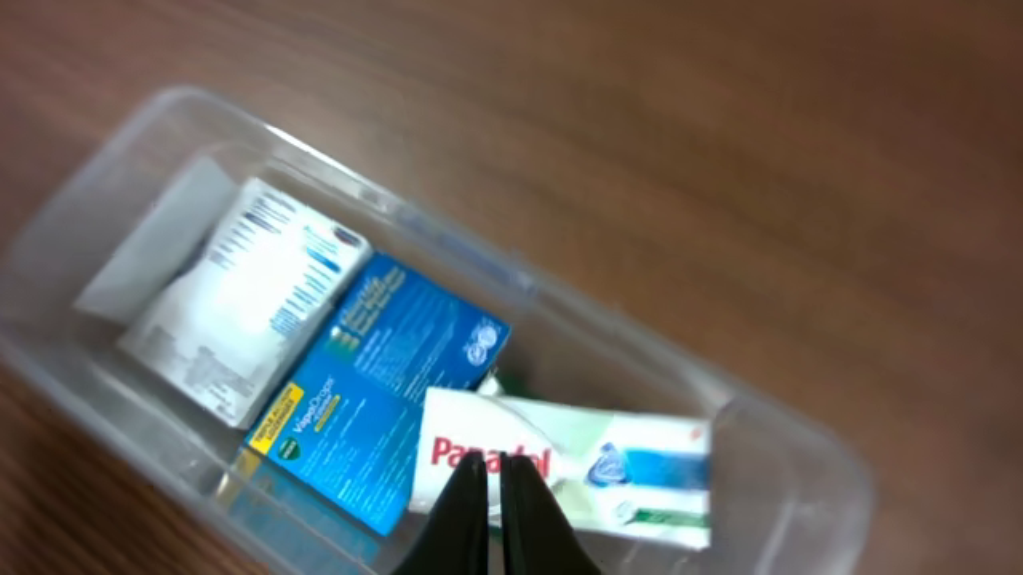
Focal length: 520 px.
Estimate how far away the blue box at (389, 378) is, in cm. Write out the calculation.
True size ≈ 11.0 cm
Endpoints: (314, 489), (449, 292)
Apparent size = sqrt((449 - 314)^2 + (489 - 292)^2) = 239 px
Depth = focal length * true size / apparent size = 520 * 11.0 / 239 = 23.9 cm
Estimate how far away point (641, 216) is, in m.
0.31
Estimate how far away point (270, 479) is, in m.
0.27
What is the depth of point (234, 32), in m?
0.36
